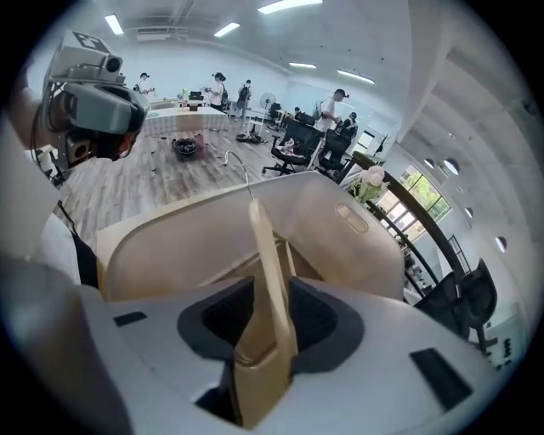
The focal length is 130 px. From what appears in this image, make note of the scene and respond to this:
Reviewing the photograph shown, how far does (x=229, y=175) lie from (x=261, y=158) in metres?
0.98

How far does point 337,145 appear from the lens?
196.3cm

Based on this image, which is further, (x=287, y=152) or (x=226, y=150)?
(x=226, y=150)

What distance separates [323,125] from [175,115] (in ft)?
7.96

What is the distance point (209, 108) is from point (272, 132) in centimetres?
297.6

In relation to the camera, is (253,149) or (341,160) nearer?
(341,160)

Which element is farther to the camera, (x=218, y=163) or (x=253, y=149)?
(x=253, y=149)

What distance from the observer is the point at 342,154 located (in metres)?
2.03

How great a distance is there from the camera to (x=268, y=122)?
4934 mm

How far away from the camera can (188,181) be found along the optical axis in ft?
4.92

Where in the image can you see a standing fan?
(266,99)

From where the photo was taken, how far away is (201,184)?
153.7cm

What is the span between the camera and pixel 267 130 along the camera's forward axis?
14.081 ft

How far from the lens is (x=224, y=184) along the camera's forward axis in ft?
5.44

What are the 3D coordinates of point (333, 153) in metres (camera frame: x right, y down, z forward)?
(1.134, -1.147, 2.102)

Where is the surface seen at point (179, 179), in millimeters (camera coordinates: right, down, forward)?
(-1243, -481, 1476)

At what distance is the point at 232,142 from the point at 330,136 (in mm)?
2121

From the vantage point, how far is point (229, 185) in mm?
1677
